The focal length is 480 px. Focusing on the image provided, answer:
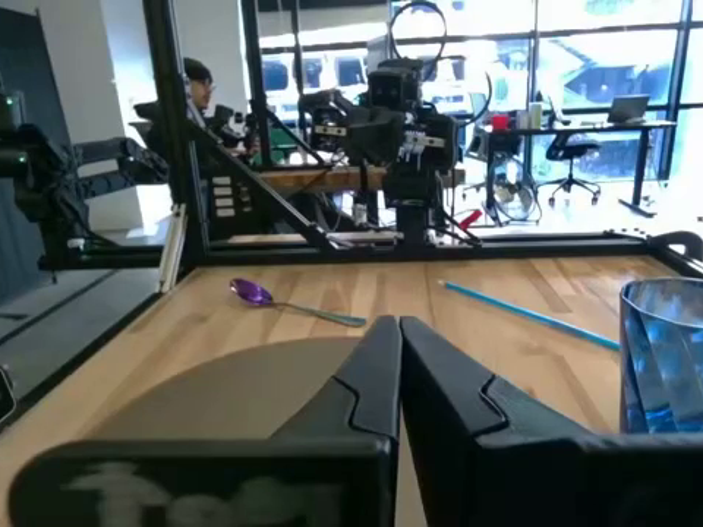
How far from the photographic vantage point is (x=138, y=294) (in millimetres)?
788

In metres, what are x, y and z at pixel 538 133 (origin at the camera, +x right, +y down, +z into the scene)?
(1.485, -1.030, 3.730)

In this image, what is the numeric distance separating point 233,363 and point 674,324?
0.382 meters

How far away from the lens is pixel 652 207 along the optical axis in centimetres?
382.5

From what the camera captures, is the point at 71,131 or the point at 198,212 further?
the point at 71,131

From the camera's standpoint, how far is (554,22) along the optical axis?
3.975 m

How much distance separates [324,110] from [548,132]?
3.629 m

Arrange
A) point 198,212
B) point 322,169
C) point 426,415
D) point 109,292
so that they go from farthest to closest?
point 109,292
point 322,169
point 198,212
point 426,415

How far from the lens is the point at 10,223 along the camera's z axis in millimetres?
3052

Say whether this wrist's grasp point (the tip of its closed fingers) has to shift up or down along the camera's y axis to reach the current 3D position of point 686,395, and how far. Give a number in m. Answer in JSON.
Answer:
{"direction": "down", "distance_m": 0.063}

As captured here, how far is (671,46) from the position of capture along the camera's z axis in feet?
12.991

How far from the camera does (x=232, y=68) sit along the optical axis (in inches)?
140.99

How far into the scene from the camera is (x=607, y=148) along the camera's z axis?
4062mm

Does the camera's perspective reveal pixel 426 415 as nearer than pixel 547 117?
Yes

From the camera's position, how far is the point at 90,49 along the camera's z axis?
3386 mm

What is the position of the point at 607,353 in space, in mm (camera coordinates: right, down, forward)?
(252, 89, 461)

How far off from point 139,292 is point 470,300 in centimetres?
54.3

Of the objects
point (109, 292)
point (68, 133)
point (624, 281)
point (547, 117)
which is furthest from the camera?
point (547, 117)

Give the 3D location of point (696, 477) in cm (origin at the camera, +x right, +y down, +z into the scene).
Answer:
(2.5, 1.6, 3.4)

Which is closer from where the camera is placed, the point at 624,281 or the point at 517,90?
the point at 624,281

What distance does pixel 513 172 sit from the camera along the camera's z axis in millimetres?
3943

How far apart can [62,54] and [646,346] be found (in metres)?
4.170

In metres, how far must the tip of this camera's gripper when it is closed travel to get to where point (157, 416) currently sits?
0.369

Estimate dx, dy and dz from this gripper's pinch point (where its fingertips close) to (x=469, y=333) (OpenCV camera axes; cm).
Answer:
(11.7, 5.9, 41.4)

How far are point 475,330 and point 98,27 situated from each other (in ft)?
12.477

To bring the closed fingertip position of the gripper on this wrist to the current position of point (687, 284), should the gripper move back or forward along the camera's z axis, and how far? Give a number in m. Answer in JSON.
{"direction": "forward", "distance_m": 0.222}

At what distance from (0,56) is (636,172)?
4780 mm
